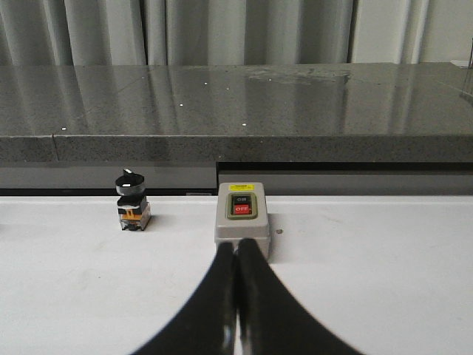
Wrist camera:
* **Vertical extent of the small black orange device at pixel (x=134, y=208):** 6.8 cm
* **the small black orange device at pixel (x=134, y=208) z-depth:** 44.1 cm
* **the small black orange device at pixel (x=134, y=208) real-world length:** 7.4 cm
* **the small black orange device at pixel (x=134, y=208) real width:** 3.3 cm
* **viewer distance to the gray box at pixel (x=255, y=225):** 37.7 cm
